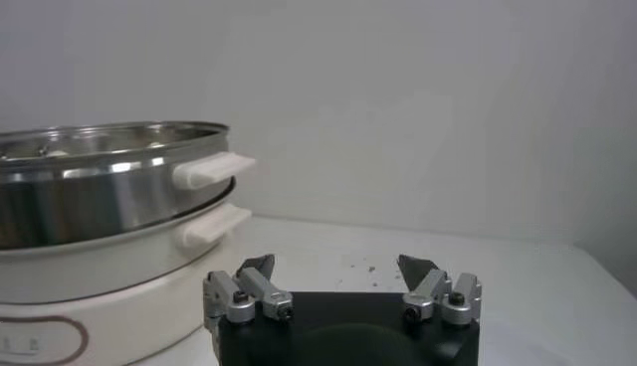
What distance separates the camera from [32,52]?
0.767 meters

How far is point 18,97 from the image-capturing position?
0.817 meters

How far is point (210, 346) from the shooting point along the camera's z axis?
1.169 feet

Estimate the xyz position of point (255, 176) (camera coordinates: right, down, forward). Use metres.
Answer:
(-0.141, -0.017, 0.685)

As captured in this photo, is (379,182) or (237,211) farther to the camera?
(379,182)

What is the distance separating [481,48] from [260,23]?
0.385m

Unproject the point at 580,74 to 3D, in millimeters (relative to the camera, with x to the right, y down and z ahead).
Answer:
(387, -165, 483)

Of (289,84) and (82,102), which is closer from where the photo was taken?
(289,84)

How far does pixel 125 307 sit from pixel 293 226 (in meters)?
0.372

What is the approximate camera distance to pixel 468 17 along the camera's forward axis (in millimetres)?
503

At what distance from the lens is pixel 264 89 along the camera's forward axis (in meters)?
0.631

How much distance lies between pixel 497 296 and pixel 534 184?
22.4cm

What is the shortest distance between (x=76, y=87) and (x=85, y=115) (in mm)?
67

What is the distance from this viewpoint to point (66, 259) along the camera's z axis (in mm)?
276

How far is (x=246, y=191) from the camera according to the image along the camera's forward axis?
2.300 ft

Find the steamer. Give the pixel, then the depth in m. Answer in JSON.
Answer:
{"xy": [100, 188], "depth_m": 0.271}

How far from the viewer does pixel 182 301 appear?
348 millimetres
